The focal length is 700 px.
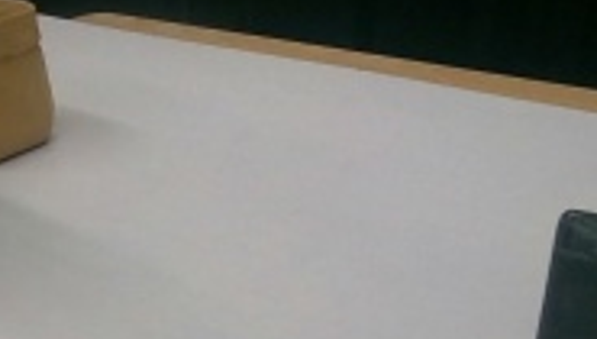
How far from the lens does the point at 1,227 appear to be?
0.982ft

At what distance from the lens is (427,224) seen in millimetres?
315

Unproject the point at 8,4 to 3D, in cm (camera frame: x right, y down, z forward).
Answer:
(-16.2, -9.3, 37.4)

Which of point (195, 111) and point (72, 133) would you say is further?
point (195, 111)

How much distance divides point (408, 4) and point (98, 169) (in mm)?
1293

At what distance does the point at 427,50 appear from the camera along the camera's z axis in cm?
165.8

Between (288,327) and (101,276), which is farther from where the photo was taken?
(101,276)

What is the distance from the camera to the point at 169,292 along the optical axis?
261 mm

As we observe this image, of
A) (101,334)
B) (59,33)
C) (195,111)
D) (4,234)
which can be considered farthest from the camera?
(59,33)

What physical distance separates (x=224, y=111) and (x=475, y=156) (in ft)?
0.488

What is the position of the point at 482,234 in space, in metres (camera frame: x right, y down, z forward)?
(0.073, 0.027, 0.309)

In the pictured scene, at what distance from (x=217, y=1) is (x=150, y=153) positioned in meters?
1.167

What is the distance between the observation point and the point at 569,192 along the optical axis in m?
0.343

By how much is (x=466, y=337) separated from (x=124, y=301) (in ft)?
0.391

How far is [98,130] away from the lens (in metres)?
0.405

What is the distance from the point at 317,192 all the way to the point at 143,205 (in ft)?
0.271

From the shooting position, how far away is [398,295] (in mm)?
267

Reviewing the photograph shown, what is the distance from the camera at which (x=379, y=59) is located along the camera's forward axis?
59.4cm

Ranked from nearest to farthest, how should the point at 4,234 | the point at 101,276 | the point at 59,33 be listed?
the point at 101,276 → the point at 4,234 → the point at 59,33

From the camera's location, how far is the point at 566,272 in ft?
0.307

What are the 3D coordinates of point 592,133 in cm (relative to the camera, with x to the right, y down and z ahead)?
(15.0, -1.8, 40.5)

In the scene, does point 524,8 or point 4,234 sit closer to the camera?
point 4,234

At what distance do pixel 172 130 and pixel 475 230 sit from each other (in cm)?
18.1
